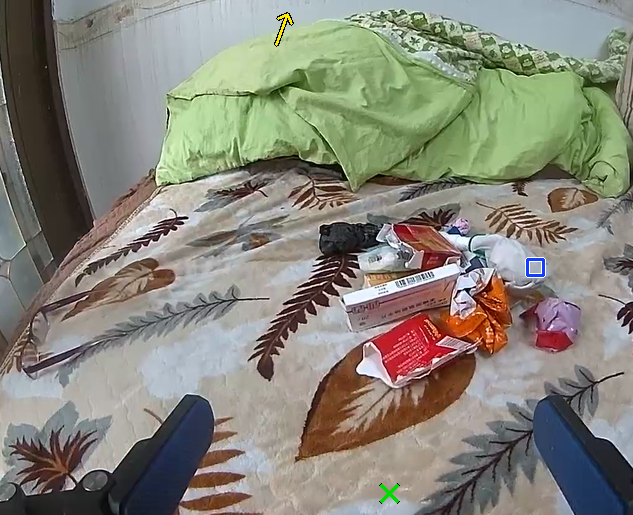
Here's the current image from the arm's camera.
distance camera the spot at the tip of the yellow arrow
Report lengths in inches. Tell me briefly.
34.6 inches, roughly.
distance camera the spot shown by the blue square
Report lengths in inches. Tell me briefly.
It's roughly 12.9 inches from the lens.
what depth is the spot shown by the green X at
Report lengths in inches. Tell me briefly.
8.5 inches, roughly.
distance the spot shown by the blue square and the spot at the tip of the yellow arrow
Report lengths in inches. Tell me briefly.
I'd say 36.4 inches.
